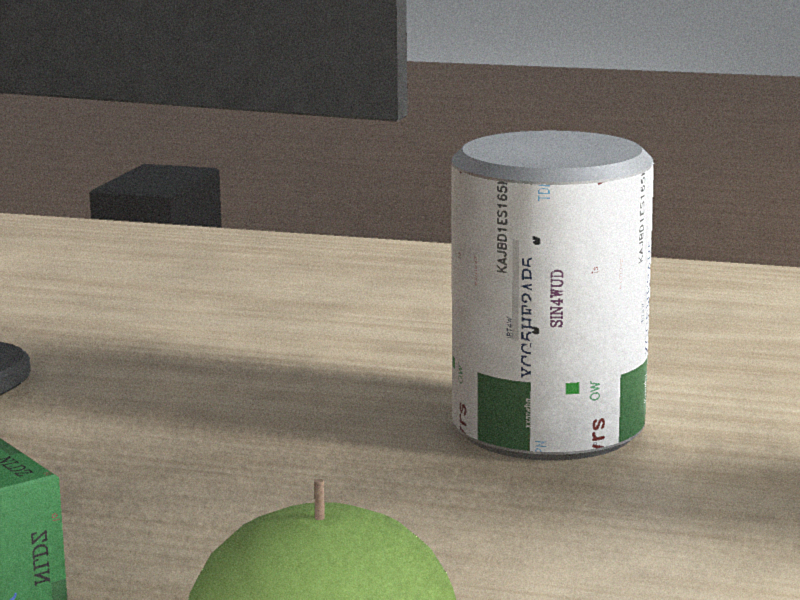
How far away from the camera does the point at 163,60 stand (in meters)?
0.617

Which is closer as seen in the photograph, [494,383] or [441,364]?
[494,383]

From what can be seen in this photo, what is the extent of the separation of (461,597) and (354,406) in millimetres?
177

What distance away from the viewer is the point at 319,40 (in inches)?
23.34

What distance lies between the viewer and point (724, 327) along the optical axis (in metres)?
0.827

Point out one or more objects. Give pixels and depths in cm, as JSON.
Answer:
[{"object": "can", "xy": [550, 292], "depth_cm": 65.3}]

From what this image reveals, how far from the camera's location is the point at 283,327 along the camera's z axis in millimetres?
834

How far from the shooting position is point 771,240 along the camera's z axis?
3.299 meters

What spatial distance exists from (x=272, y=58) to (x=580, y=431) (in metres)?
0.180

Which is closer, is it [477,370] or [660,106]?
[477,370]

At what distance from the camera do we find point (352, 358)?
791 mm

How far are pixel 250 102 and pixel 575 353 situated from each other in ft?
0.492

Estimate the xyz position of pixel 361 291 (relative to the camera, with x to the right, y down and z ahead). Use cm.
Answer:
(-1.9, -0.4, 88.8)

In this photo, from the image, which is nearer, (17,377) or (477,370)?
(477,370)

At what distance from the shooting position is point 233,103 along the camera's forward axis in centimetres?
61.1

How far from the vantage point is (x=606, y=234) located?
0.651 meters

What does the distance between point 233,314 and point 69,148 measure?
11.011 feet

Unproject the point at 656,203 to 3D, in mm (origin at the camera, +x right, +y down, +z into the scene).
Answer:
(500, -188, 3574)
